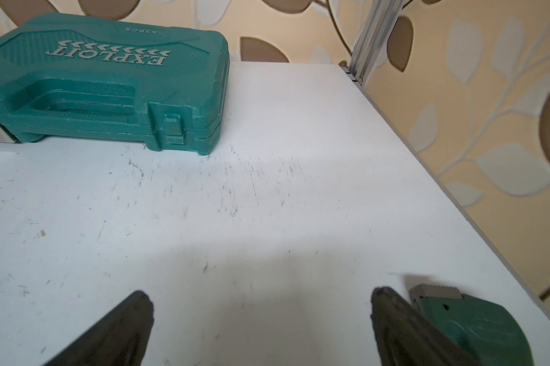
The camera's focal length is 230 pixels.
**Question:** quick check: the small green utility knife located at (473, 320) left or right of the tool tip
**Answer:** Right.

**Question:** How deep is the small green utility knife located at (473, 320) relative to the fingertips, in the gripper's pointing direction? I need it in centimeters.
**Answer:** ~3.5cm.

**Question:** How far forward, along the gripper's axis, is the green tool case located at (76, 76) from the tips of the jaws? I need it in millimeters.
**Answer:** ~175mm.

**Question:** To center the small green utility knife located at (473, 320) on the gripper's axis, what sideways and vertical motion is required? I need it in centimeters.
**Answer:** Right by 13.9cm, down by 6.3cm.

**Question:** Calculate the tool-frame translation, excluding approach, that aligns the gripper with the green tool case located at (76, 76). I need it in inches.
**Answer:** Left by 7.3in, up by 2.8in.

